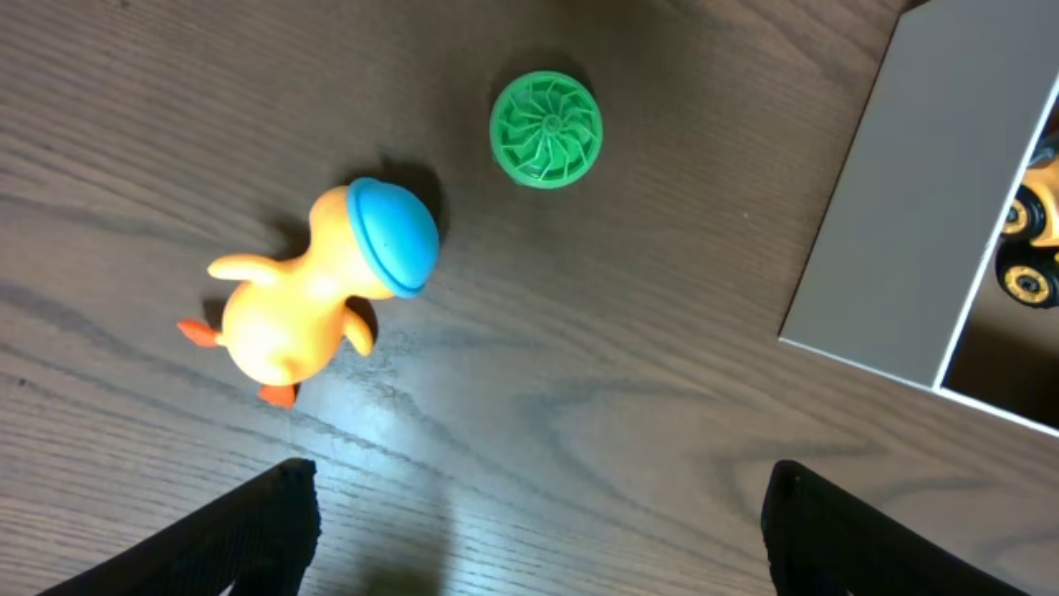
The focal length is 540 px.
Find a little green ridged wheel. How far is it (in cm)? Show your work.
Pixel: (546, 126)
Edges: (546, 72), (546, 187)
Size in the image = 187 − 72 = 115 px
Real size ≈ 5.1 cm
Distance = focal length × real size ÷ size in the image = 540 × 5.1 ÷ 115 = 23.9 cm
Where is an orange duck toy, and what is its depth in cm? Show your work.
Pixel: (369, 259)
Edges: (228, 350), (430, 214)
Size in the image = √((430 − 228)² + (350 − 214)²) = 244 px
Real size ≈ 10.0 cm
Distance = focal length × real size ÷ size in the image = 540 × 10.0 ÷ 244 = 22.1 cm
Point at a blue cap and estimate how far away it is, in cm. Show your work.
Pixel: (391, 221)
Edges: (374, 179), (420, 291)
Size in the image = √((420 − 374)² + (291 − 179)²) = 121 px
Real size ≈ 5.0 cm
Distance = focal length × real size ÷ size in the image = 540 × 5.0 ÷ 121 = 22.3 cm
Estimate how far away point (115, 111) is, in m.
0.238
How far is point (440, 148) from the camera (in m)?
0.260
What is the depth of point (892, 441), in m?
0.318
